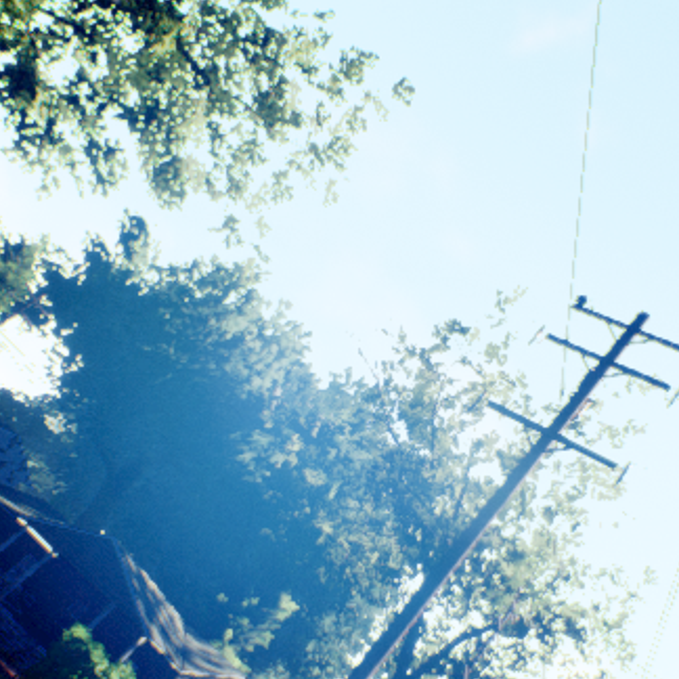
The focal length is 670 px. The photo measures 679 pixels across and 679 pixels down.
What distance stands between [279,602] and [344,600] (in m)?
8.35

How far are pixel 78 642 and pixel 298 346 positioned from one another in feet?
137

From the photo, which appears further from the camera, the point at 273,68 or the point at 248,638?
the point at 248,638

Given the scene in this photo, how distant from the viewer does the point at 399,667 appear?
32.4 meters

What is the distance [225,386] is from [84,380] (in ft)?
39.3

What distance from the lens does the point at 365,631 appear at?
65.8m

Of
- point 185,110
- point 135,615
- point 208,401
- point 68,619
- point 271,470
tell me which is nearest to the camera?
point 185,110

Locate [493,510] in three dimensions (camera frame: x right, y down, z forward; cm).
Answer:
(203, 227, 842)

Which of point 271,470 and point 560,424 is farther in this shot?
point 271,470

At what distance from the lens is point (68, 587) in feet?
126

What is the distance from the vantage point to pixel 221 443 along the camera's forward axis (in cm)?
5854

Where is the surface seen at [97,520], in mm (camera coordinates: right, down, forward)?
(-23674, 18397, 66841)

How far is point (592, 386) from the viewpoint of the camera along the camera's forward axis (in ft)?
31.9

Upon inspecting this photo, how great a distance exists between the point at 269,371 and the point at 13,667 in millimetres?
38266

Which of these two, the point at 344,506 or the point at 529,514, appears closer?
the point at 529,514

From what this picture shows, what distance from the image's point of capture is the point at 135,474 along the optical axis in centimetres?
6333

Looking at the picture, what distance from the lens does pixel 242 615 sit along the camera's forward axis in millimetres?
56124

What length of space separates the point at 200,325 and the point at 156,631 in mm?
37068

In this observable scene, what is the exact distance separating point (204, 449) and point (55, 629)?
79.6 ft

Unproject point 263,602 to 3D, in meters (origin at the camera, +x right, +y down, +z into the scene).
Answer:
(-6.79, 24.08, 58.83)

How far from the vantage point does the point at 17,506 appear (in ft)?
143

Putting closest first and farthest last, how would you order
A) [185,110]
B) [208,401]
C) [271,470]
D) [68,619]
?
[185,110] → [68,619] → [271,470] → [208,401]

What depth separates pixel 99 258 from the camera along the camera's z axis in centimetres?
6722
